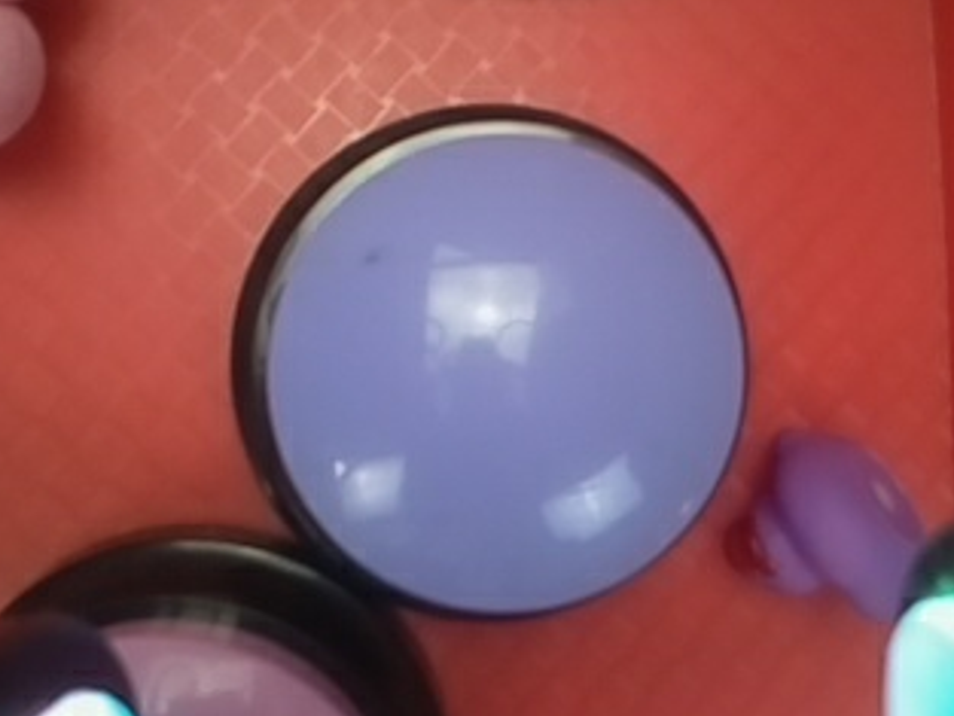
[request] Width across the purple button seen at (495, 348), please.
1) 7.8 centimeters
2) 3.7 centimeters
[reply] 1
